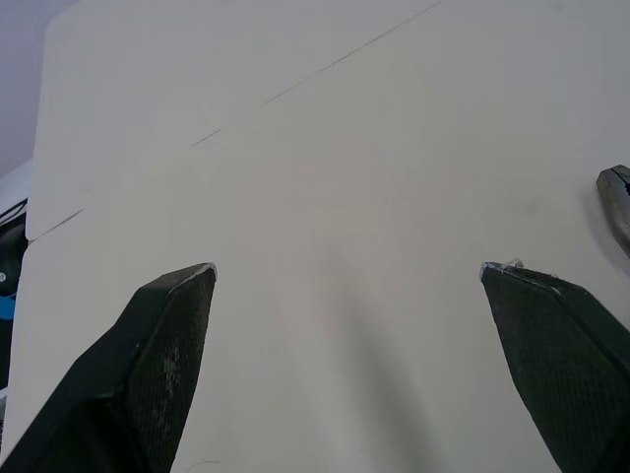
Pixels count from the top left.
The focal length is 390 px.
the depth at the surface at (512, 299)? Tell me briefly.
8.6 centimetres or so.

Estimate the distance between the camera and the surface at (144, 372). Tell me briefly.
5.9 centimetres.

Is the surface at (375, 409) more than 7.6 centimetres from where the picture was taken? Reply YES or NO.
YES.

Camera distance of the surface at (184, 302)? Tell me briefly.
Maybe 7.7 centimetres.

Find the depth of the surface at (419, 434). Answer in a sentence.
I'd estimate 15.3 centimetres.

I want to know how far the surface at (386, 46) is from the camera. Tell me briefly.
About 27.7 centimetres.

